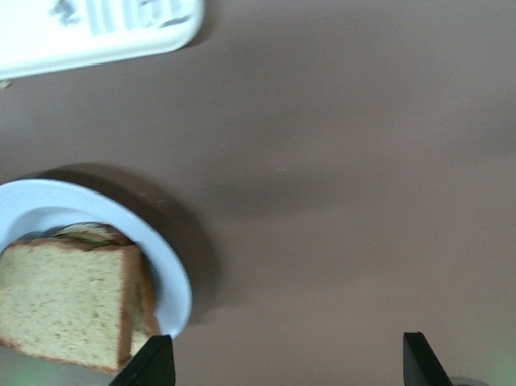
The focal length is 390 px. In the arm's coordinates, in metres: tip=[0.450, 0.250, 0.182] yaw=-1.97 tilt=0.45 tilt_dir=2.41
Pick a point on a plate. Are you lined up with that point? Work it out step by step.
Plate: pixel (26, 208)
Going straight down, the gripper lands at: (333, 156)
Gap right in the picture ≈ -0.275 m
Gap up in the picture ≈ -0.051 m
Picture right, in the arm's axes = (cos(yaw), sin(yaw)) = (cos(-1.97), sin(-1.97)) = (-0.389, -0.921)
Picture up, in the arm's axes = (-sin(yaw), cos(yaw)) = (0.921, -0.389)
Move = gap right × picture right + gap up × picture up = -0.275 × (-0.389, -0.921) + (-0.051) × (0.921, -0.389) = (0.060, 0.273) m
Target = tip + move = (0.450, 0.250) + (0.060, 0.273) = (0.510, 0.523) m
Distance to move = √(0.060² + 0.273²) = 0.280 m
Lined up (within 0.02 m)? 0.280 ≥ 0.02, so no
